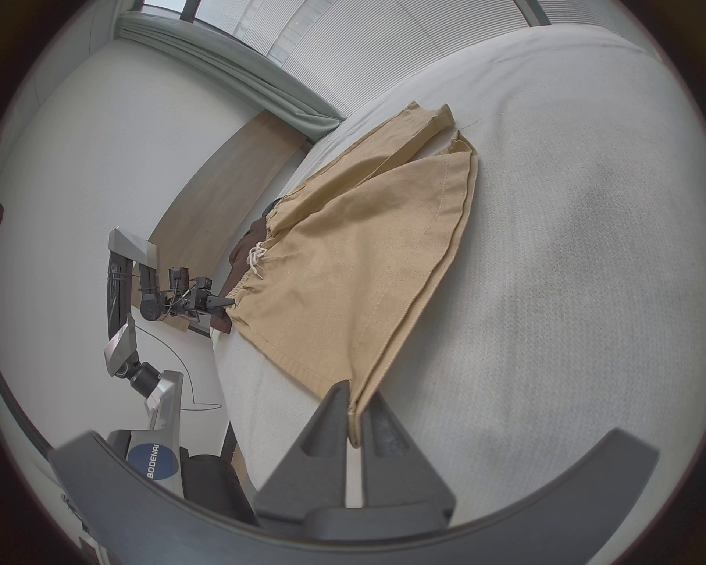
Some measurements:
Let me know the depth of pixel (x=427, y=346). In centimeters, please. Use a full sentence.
The estimated depth of pixel (x=427, y=346) from the camera is 9.8 cm.
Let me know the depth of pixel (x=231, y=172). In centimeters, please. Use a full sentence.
The estimated depth of pixel (x=231, y=172) from the camera is 89.6 cm.
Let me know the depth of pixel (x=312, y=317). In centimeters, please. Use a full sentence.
The estimated depth of pixel (x=312, y=317) from the camera is 17.3 cm.
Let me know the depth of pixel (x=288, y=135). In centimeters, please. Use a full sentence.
The estimated depth of pixel (x=288, y=135) from the camera is 110.3 cm.
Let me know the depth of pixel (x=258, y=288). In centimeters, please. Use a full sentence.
The estimated depth of pixel (x=258, y=288) from the camera is 30.8 cm.
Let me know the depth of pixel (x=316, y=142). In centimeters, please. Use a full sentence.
The estimated depth of pixel (x=316, y=142) from the camera is 117.9 cm.
